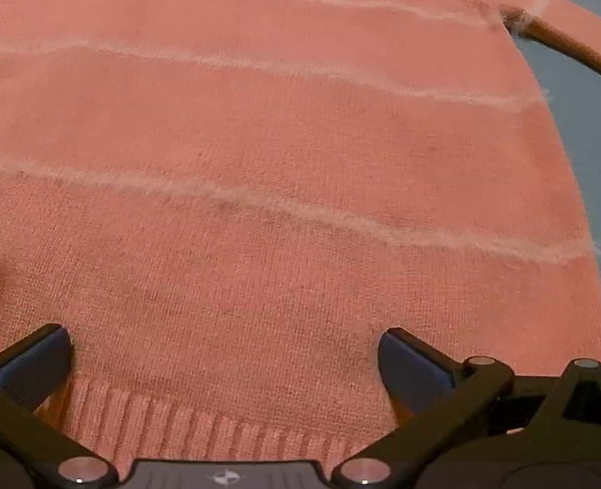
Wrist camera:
Query: distance camera the sweater located at column 242, row 114
Result: approx. 20.2 cm
Query: Answer this for the image: pixel column 162, row 137 closer to the camera than pixel column 420, row 351? Answer yes or no.
Result: no
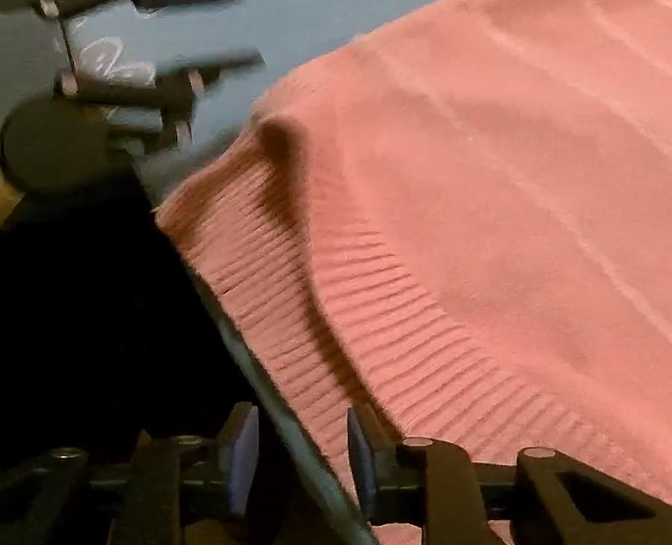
Query: distance camera pixel column 460, row 279
Result: approx. 25.0 cm
